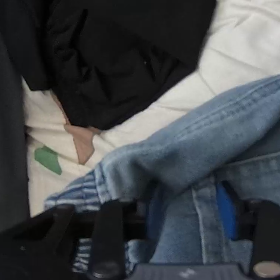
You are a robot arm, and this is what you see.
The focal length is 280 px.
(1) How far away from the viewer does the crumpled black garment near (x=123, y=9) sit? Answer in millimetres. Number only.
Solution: 258
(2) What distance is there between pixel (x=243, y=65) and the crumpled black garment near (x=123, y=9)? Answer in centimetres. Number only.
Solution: 13.2
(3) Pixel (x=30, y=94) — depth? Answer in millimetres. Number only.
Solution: 342
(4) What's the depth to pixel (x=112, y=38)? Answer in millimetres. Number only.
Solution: 276
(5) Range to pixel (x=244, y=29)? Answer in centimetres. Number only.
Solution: 22.2
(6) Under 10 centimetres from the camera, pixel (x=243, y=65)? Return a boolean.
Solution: False
